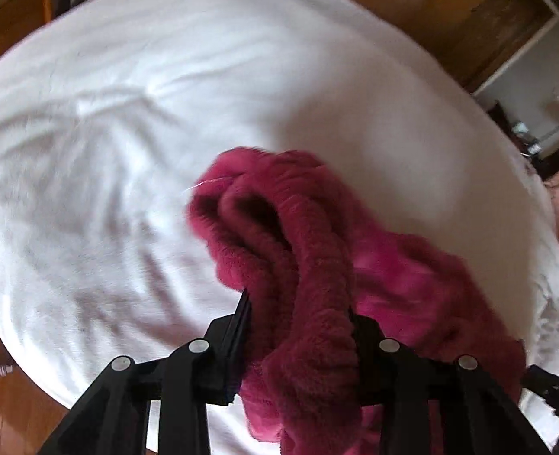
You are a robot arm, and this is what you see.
Question: Is the pants located at (310, 288) at less than 20cm from the camera? Reply YES or NO.
Answer: YES

Question: Is the bed located at (124, 136) at less than 70cm from the camera? Reply YES or NO.
Answer: YES

Question: Is the spot at pixel (266, 343) at less than 20cm from the camera? Reply YES or NO.
Answer: YES

Question: Is the spot at pixel (226, 448) at less than 13cm from the camera? Reply YES or NO.
Answer: NO

Question: Is the spot at pixel (151, 56) at less than 50cm from the camera? Reply YES or NO.
Answer: YES

Question: Is the spot at pixel (142, 181) at less than 40cm from the camera? Reply YES or NO.
Answer: YES

Question: Where along the depth axis is the spot at pixel (198, 380), counting from the camera in cm? Number only.
Answer: 6.7

Question: Say the depth of the spot at pixel (474, 87). Answer in cm. Number only.
Answer: 226.7

